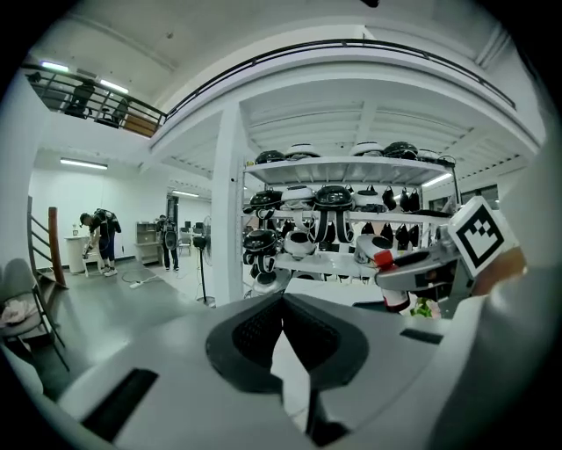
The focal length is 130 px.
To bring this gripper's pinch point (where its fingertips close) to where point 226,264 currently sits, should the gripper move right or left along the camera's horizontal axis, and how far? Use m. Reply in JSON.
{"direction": "left", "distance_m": 0.497}

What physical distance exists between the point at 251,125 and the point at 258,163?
1226 millimetres

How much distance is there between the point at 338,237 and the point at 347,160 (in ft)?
1.915

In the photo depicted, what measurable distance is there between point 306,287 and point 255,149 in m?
2.563

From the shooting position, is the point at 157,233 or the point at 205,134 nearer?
the point at 205,134

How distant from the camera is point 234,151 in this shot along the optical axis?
1.112m

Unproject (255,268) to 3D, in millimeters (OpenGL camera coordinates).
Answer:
(-401, -669, -2046)

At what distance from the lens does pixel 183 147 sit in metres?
1.918

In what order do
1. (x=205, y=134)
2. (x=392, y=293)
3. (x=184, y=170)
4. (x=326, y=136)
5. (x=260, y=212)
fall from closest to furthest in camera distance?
(x=392, y=293) < (x=260, y=212) < (x=205, y=134) < (x=326, y=136) < (x=184, y=170)

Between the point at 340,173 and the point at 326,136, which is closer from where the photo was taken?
the point at 340,173

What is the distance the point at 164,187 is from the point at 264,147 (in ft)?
11.535

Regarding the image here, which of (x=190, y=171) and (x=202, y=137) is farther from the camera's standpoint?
(x=190, y=171)

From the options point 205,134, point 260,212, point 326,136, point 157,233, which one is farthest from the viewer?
point 157,233

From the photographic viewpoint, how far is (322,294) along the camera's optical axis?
55.5cm

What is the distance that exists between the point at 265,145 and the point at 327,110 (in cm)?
132.7

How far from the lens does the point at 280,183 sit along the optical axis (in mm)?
1637

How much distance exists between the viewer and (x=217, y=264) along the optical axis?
47.03 inches

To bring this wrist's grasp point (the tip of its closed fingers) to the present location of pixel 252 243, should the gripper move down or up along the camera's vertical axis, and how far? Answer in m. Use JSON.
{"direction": "down", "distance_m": 0.095}

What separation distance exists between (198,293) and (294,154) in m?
2.670

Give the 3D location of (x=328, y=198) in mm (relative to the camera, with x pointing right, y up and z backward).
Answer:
(345, 202, -902)

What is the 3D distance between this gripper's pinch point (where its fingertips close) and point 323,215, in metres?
0.880

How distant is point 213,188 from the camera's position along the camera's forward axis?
1.169 meters

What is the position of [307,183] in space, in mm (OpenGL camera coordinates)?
(334, 527, -1551)

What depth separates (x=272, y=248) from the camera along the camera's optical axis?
1.272 meters

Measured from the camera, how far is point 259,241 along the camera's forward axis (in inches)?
47.43

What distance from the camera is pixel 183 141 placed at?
166.2 cm

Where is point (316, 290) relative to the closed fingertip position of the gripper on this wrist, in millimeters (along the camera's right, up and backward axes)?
(167, -255, -484)
